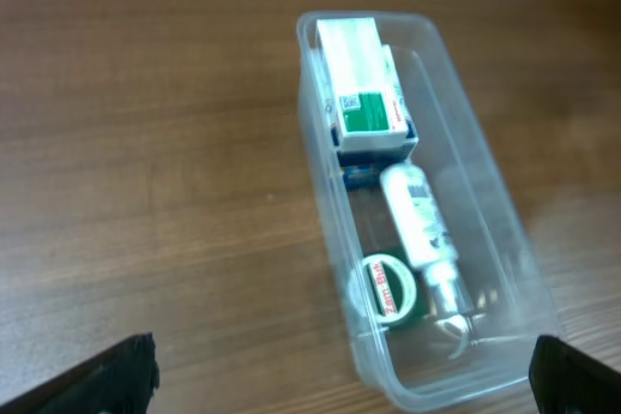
The horizontal offset in the image from the tool tip to the container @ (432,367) is 7 cm to the right.
The gripper's vertical error to the container, expressed in its own frame, is 19 cm down.
Measured at the fingertips, my distance to the bottle is 24 cm.
Only counting the approach direction, the container is forward of the fingertip plane by 17 cm.
